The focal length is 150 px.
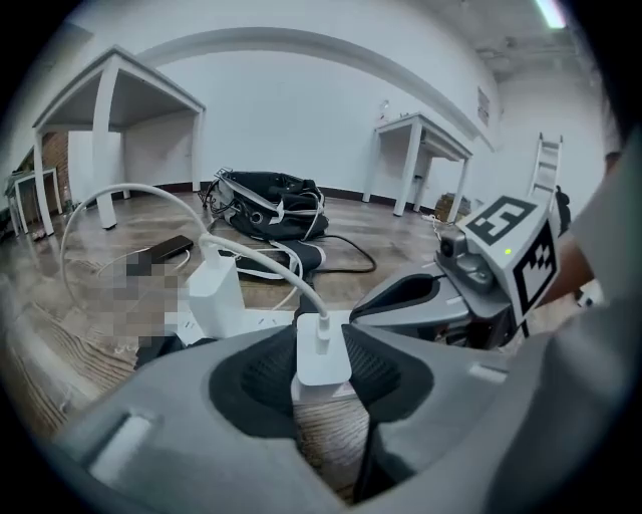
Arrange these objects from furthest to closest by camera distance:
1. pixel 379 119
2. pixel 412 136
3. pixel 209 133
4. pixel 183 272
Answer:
pixel 379 119 → pixel 209 133 → pixel 412 136 → pixel 183 272

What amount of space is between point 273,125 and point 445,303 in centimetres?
154.9

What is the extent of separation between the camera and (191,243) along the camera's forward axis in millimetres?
290

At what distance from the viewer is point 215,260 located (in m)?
0.114

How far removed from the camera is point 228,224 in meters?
0.461

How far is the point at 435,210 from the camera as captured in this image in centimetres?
181.7

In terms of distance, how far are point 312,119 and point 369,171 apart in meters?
0.734

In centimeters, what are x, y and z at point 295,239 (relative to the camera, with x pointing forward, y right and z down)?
(37.8, -6.4, -3.6)

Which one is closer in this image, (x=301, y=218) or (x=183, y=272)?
(x=183, y=272)

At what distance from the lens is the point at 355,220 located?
72.1cm

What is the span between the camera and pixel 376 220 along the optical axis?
0.795 meters

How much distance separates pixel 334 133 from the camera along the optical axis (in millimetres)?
1165

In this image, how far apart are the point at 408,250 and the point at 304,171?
119.6 centimetres

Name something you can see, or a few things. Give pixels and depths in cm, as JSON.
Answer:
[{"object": "white charger", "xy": [322, 345], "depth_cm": 8.4}]

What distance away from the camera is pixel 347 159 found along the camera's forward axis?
131.0 cm

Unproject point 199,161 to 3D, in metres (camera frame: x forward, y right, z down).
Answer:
(0.995, -1.066, -0.812)

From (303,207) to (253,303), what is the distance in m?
0.273

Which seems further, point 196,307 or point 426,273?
point 426,273
